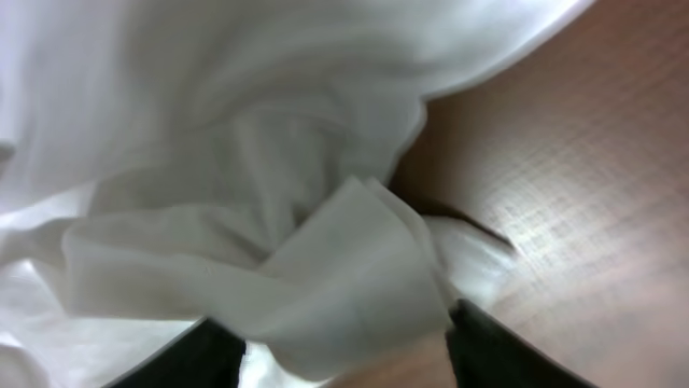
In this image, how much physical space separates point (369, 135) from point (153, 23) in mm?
65

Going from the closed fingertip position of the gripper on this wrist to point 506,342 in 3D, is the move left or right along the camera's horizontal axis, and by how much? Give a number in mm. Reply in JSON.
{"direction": "right", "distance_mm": 32}

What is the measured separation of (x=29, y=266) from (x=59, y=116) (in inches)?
2.08

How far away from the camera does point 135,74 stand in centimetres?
9.6

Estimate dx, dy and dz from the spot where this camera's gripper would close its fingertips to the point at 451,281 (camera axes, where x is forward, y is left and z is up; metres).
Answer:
(0.012, -0.033, 0.007)

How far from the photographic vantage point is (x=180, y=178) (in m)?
0.103

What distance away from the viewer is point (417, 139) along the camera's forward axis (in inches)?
3.74

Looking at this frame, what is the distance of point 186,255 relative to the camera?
0.326 feet

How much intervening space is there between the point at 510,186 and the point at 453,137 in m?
0.021

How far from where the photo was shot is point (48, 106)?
4.08 inches

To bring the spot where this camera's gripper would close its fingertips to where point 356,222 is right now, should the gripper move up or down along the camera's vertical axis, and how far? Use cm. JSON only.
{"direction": "up", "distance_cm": 2.7}

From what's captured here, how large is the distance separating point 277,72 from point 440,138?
0.152 ft

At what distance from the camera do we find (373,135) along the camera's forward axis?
0.093 meters

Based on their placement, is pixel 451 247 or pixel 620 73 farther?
pixel 451 247

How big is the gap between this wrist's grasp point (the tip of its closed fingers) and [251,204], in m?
0.040

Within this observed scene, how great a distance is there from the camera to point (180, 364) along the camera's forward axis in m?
0.061

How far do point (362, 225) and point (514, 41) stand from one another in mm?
57

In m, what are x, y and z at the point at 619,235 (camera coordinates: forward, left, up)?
(0.096, -0.076, -0.011)

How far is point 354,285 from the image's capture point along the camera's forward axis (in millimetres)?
87

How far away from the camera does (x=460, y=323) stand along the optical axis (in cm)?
8.4

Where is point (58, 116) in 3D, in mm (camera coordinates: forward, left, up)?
(105, 87, 23)

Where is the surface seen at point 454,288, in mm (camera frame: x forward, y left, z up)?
(108, -33, -29)

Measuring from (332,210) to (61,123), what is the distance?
0.088 metres

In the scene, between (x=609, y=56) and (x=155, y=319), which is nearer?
(x=609, y=56)
